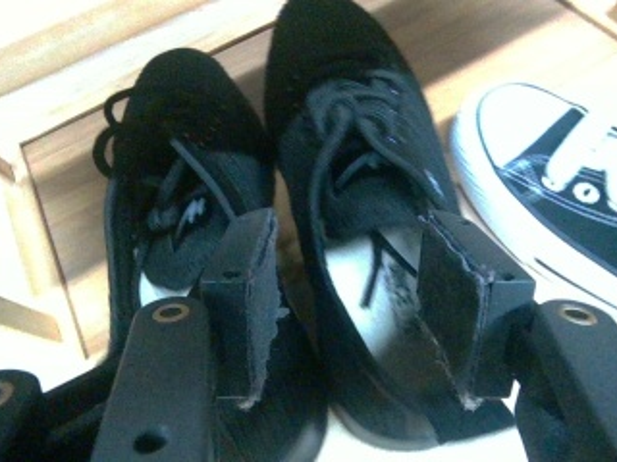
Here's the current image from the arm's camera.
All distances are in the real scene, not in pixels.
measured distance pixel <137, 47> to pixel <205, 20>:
62 mm.
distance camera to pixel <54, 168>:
304 mm.
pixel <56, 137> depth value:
317 mm.
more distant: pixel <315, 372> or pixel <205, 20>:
Pixel <205, 20>.
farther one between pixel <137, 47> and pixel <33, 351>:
Pixel <137, 47>.
